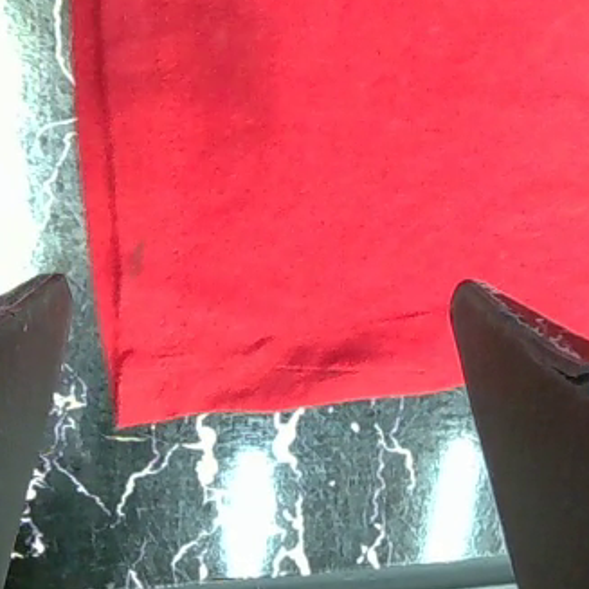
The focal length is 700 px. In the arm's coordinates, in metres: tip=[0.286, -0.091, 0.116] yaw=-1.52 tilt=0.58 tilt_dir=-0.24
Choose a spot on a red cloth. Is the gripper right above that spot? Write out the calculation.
Red cloth: at (420, 31)
Spot straight below the gripper: (207, 173)
Offset right in the picture ≈ 0.075 m
Offset up in the picture ≈ 0.049 m
Picture right, in the arm's axes = (cos(yaw), sin(yaw)) = (cos(-1.52), sin(-1.52)) = (0.051, -0.999)
Picture up, in the arm's axes = (-sin(yaw), cos(yaw)) = (0.999, 0.051)
Move = offset right × picture right + offset up × picture up = 0.075 × (0.051, -0.999) + 0.049 × (0.999, 0.051) = (0.053, -0.072) m
Goal = tip + move = (0.286, -0.091) + (0.053, -0.072) = (0.339, -0.163) m
Distance to move = √(0.053² + (-0.072)²) = 0.089 m
Lined up (within 0.02 m)? 0.089 ≥ 0.02, so no
